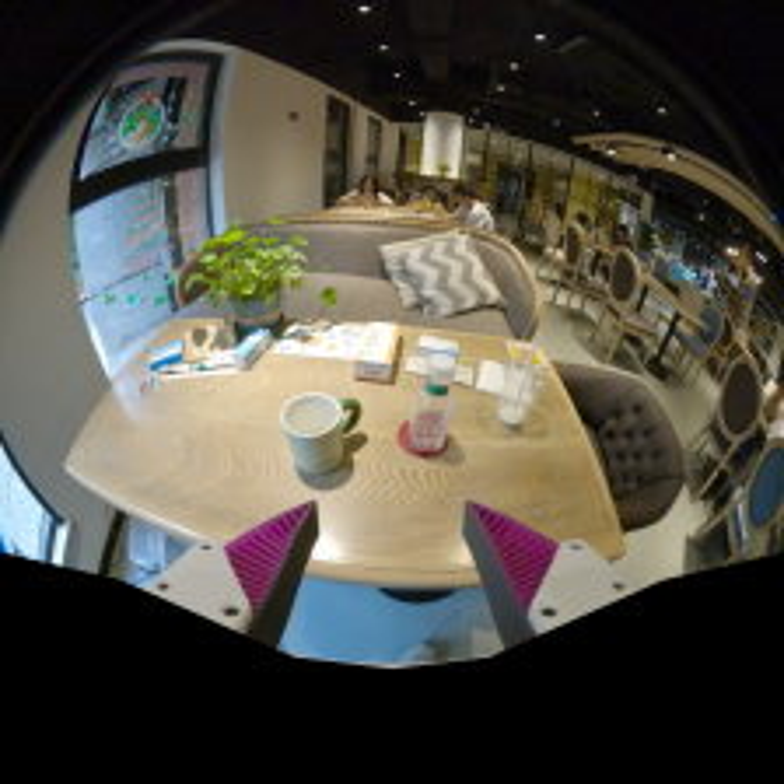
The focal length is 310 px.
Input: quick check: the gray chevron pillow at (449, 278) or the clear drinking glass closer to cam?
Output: clear drinking glass
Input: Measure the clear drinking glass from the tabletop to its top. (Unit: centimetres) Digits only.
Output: 11.1
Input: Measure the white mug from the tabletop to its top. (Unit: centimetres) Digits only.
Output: 9.6
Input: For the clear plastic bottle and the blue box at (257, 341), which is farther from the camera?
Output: blue box
